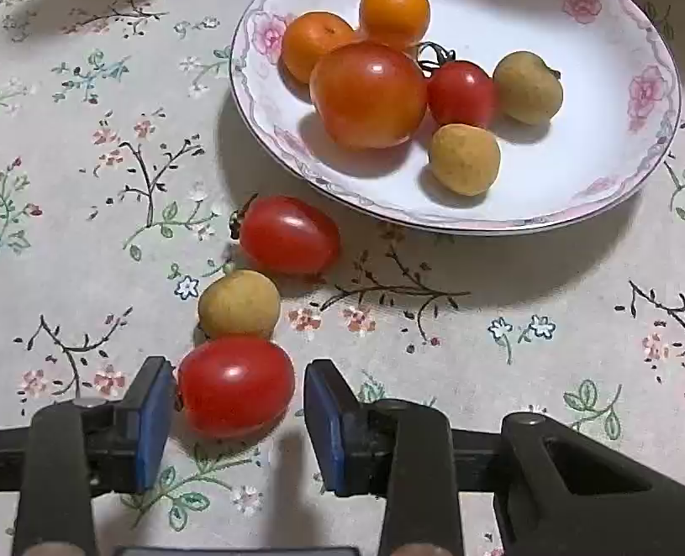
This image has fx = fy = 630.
Locate a small tan round longan and estimate the distance from the camera (inches).
x=239, y=306, 7.4 inches
Is the large orange-red tomato or is pixel x=599, y=536 the farther one from the camera?
The large orange-red tomato
Point to the floral-print tablecloth, then give the depth in inches.
x=525, y=360, 7.8 inches
How far away does pixel x=40, y=36 sit from the point where this was shot (inches)?
11.7 inches
For this image, determine the depth of pixel x=53, y=112. (Unit: inches)
10.5 inches
